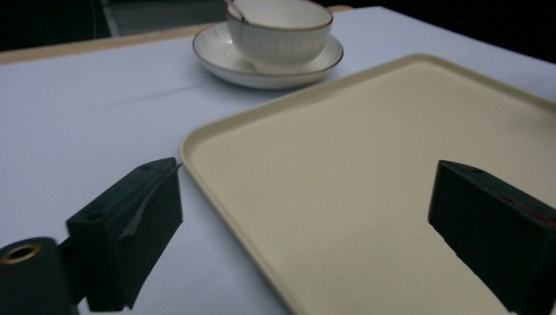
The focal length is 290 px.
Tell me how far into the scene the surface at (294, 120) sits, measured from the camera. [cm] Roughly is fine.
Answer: Approximately 28 cm
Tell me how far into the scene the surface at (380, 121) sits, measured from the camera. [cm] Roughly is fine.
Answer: Approximately 29 cm
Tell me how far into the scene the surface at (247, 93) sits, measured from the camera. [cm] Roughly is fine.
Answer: Approximately 31 cm
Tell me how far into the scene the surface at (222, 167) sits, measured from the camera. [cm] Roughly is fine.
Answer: Approximately 23 cm
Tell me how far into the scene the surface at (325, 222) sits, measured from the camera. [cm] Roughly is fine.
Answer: Approximately 20 cm
